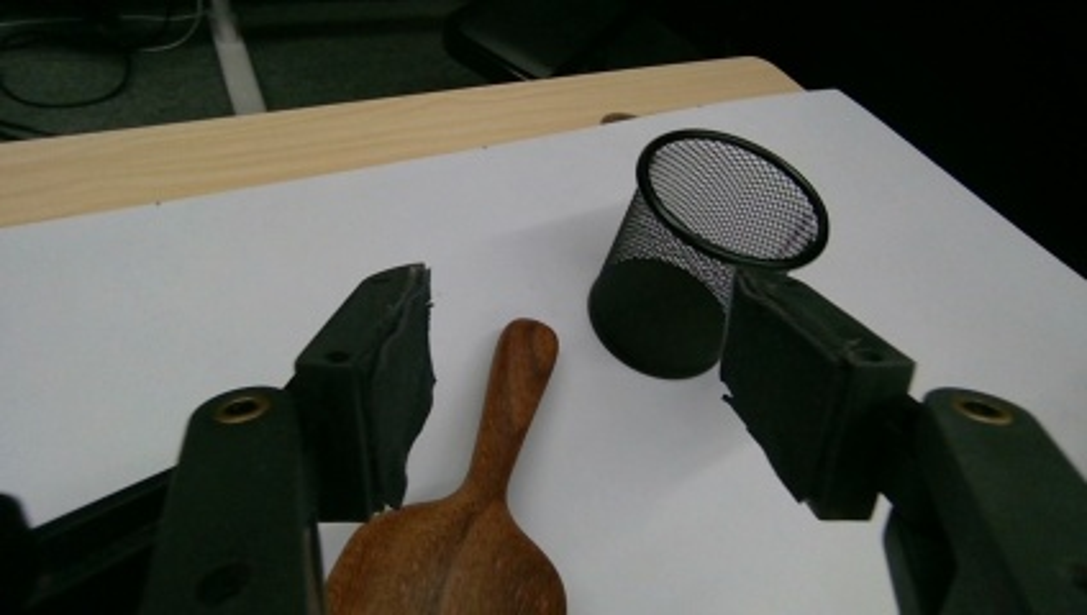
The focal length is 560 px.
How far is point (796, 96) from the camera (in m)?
0.52
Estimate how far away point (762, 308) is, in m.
0.09
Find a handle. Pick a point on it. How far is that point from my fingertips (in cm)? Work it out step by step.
Where the fingertips would meet: at (593, 317), depth ≈ 11.2 cm
Handle: at (526, 352), depth ≈ 26.4 cm
Forward = object depth − fingertip depth = 26.4 − 11.2 = 15.2 cm
Right of the fingertips ≈ -1.8 cm
Down from the fingertips ≈ 1.9 cm
Distance = √(forward² + right² + down²) = √(15.2² + (-1.8)² + 1.9²) = 15.4 cm
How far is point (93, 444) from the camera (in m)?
0.22
